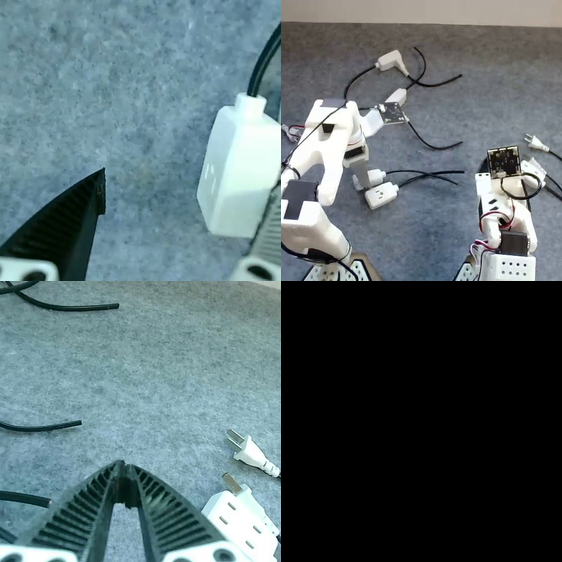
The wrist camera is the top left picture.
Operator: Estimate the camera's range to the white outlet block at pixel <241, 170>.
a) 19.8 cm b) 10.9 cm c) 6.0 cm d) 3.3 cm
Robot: b) 10.9 cm
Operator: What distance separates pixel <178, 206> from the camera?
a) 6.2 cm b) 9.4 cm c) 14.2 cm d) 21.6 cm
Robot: c) 14.2 cm
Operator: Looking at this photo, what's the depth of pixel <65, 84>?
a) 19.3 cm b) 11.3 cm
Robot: b) 11.3 cm
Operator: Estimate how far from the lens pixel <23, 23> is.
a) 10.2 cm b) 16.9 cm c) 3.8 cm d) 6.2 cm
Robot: a) 10.2 cm
